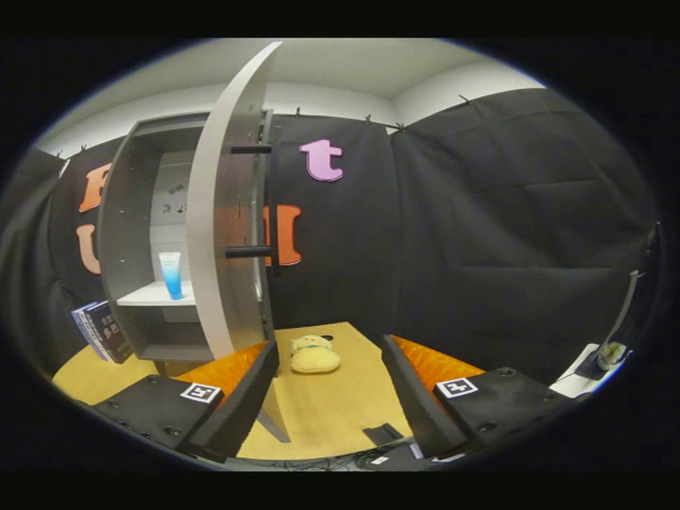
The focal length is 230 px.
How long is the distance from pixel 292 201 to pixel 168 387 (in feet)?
3.295

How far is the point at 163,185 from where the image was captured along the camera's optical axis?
2.065ft

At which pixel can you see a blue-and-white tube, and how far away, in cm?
(171, 274), 42.5 cm

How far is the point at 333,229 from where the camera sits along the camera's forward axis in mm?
1058

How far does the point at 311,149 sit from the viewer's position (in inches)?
39.77

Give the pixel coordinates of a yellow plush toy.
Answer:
(314, 354)

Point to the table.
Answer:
(322, 418)

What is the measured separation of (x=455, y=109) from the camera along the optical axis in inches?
33.51

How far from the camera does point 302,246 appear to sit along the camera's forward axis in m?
1.017

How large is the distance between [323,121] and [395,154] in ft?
1.505

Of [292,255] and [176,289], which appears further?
[292,255]

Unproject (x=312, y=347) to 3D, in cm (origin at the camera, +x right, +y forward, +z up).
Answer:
(-9.1, 71.7, -35.5)

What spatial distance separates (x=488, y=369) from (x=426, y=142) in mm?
1306

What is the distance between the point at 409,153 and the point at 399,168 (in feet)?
0.396

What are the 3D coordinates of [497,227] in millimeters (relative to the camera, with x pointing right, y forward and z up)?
(637, 776, 133)

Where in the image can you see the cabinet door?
(226, 213)

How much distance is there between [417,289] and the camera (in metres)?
1.077

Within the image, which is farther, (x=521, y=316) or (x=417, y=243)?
(x=417, y=243)

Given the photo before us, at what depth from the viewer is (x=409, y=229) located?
1.132 metres

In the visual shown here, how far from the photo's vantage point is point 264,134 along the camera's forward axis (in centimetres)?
52.4

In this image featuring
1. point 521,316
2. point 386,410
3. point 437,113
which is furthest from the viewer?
point 437,113
